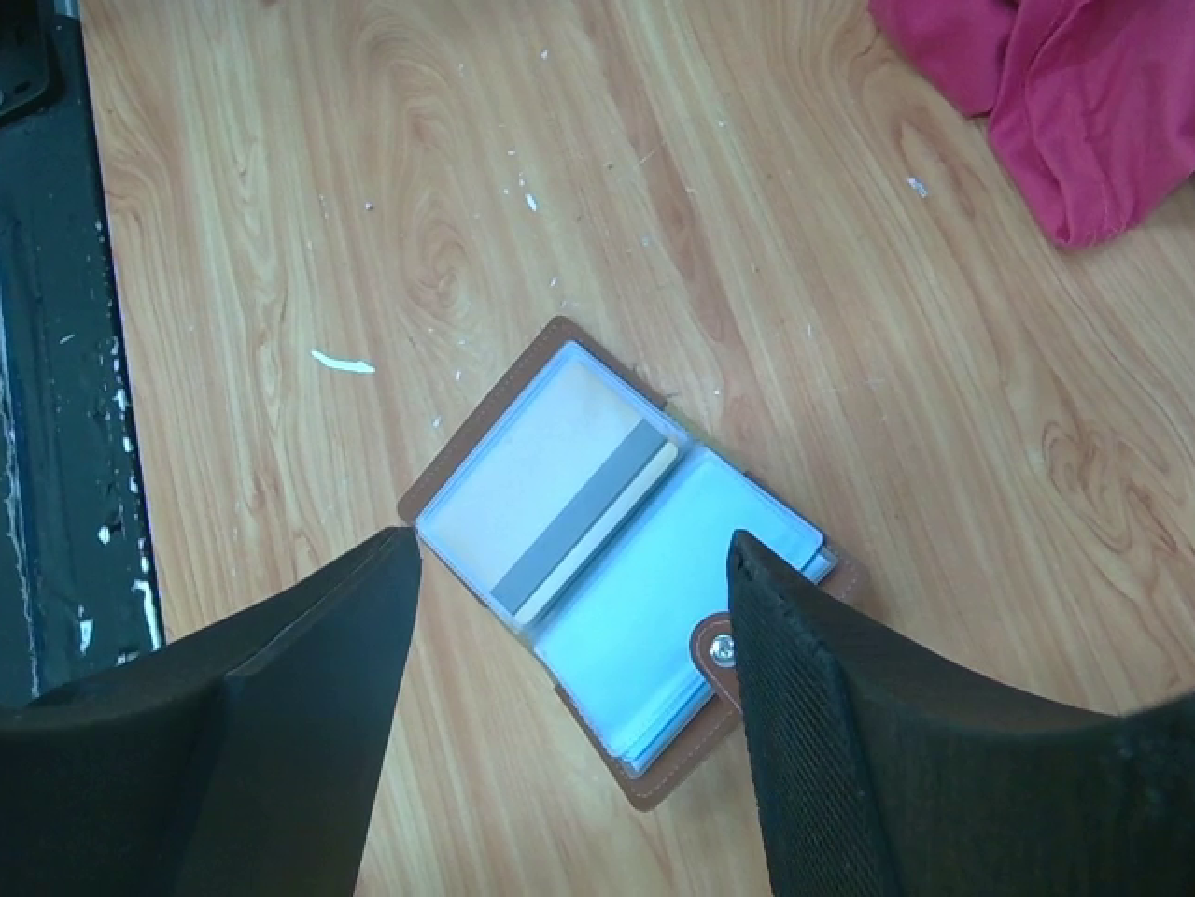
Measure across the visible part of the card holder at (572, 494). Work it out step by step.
Actual size ≈ 9.4 cm
Edges: (534, 650), (707, 449)
Size in pixels = sqrt((707 - 534)^2 + (650 - 449)^2) = 265 px
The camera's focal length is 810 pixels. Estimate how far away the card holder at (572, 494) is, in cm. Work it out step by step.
Depth = focal length * actual size / size in pixels = 810 * 9.4 / 265 = 28.7 cm
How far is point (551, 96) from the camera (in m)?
0.346
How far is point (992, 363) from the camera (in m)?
0.277
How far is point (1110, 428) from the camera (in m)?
0.263
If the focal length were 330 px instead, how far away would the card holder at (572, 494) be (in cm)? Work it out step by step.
Depth = focal length * actual size / size in pixels = 330 * 9.4 / 265 = 11.7 cm
